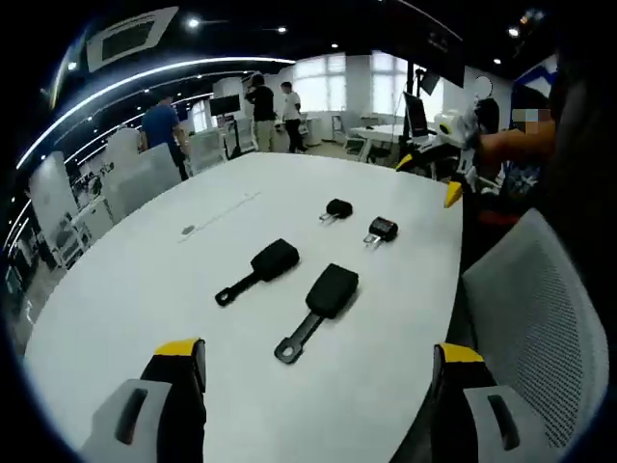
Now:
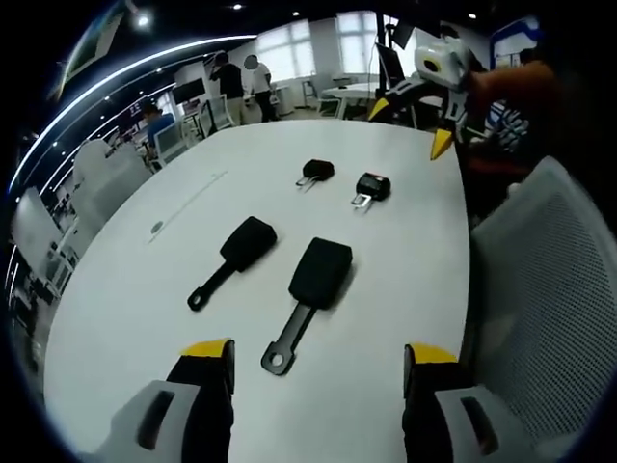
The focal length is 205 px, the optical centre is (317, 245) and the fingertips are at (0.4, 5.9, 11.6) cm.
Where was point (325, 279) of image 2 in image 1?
[335, 296]
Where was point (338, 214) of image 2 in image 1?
[351, 248]
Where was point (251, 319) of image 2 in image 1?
[270, 319]
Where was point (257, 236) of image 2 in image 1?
[284, 255]
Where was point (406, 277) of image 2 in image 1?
[401, 303]
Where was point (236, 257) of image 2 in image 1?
[264, 269]
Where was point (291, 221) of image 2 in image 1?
[312, 248]
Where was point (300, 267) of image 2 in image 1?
[316, 284]
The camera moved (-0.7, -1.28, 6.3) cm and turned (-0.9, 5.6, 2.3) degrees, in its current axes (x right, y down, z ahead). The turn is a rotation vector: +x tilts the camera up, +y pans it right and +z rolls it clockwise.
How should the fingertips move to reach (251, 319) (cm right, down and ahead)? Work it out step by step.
Same point in image 1: (270, 319)
Lens distortion: too large to triangulate
Depth by eye ≈ 20.2 cm
Right of the camera ≈ -7.1 cm
Down from the camera ≈ 8.0 cm
From the fingertips = (right, down, depth) - fingertips = (-7.1, 8.0, 20.2) - (0.4, 5.9, 11.6) = (-7.5, 2.1, 8.6) cm
Between the fingers? no
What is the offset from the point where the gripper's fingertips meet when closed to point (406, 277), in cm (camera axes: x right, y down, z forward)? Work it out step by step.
Same point in image 1: (401, 303)
Lens distortion: small
Without the rotation = (401, 303) rotated by (0.9, -5.6, -2.3) degrees = (380, 295)
Disparity in x = 380 - 406 = -26 px
Pixels from centre = 380 - 317 = 63 px
Depth = (focal length · move right - pixels from centre · move ahead) / disparity = (205 · (-0.7) - 63 · 6.3) / (-26) = (-143.5 - 396.9) / (-26) = -540.4 / (-26) = 20.8 cm
Right of the camera ≈ 9.8 cm
Down from the camera ≈ 3.5 cm
From the fingertips = (right, down, depth) - fingertips = (9.8, 3.5, 20.8) - (0.4, 5.9, 11.6) = (9.4, -2.4, 9.2) cm
Between the fingers? no
